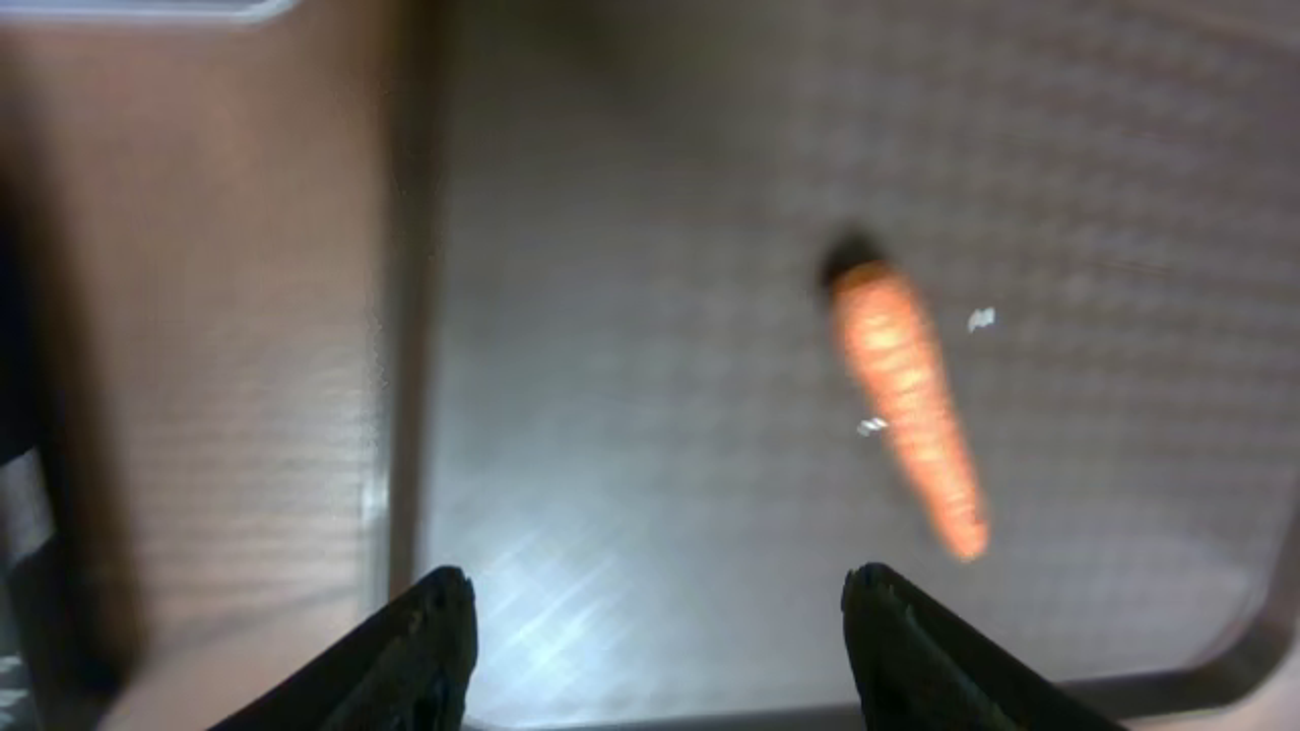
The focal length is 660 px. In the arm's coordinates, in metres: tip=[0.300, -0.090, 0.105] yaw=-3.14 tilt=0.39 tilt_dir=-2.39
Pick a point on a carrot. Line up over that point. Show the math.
Carrot: at (890, 346)
Spot straight below the gripper: (543, 409)
Error right in the image ≈ 0.101 m
Error up in the image ≈ 0.021 m
Image right, in the arm's axes = (cos(yaw), sin(yaw)) = (cos(-3.14), sin(-3.14)) = (-1.000, -0.002)
Image up, in the arm's axes = (-sin(yaw), cos(yaw)) = (0.002, -1.000)
Move = error right × image right + error up × image up = 0.101 × (-1.000, -0.002) + 0.021 × (0.002, -1.000) = (-0.101, -0.021) m
New position = tip + move = (0.300, -0.090) + (-0.101, -0.021) = (0.199, -0.111) m
Length of the move = √((-0.101)² + (-0.021)²) = 0.103 m
Lined up before the move (within 0.02 m)? 0.103 ≥ 0.02, so no
